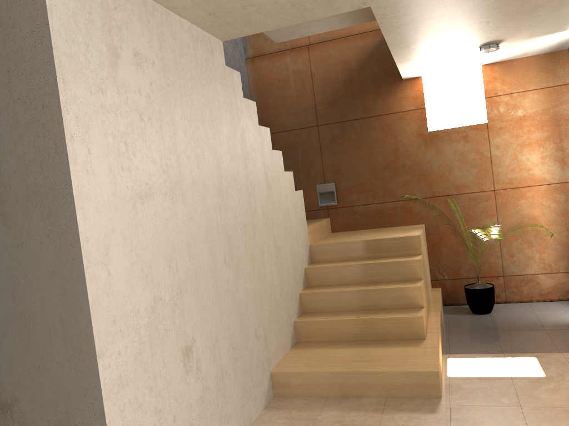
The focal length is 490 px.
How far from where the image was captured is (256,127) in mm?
3764

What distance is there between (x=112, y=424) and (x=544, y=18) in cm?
393

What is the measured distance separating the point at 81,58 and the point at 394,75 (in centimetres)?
408

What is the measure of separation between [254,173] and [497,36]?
2351mm

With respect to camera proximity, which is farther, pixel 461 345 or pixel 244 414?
pixel 461 345

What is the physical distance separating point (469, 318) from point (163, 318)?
3559mm

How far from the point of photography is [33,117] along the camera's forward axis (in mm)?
1877

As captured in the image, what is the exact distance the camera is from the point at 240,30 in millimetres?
3141

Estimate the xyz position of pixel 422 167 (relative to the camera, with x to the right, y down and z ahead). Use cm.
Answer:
(150, -50, 539)

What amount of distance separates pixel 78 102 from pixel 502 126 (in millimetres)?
4448

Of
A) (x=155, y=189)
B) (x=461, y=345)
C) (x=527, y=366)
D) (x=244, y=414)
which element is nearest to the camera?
(x=155, y=189)

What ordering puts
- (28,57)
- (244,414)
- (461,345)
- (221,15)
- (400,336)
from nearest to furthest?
1. (28,57)
2. (221,15)
3. (244,414)
4. (400,336)
5. (461,345)

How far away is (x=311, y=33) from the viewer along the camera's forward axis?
434 centimetres

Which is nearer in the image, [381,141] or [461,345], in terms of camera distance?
[461,345]

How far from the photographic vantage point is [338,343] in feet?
13.0

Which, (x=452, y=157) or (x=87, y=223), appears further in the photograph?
(x=452, y=157)

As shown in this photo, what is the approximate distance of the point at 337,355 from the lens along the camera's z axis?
145 inches

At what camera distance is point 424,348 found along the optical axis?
3.59 meters

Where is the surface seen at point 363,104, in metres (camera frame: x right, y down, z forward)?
(0.89, -1.22, 5.53)

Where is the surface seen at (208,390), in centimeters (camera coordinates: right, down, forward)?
(-41, 96, 265)

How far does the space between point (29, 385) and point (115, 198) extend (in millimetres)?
823

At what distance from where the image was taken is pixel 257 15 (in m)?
2.92

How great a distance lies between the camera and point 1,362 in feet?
6.64
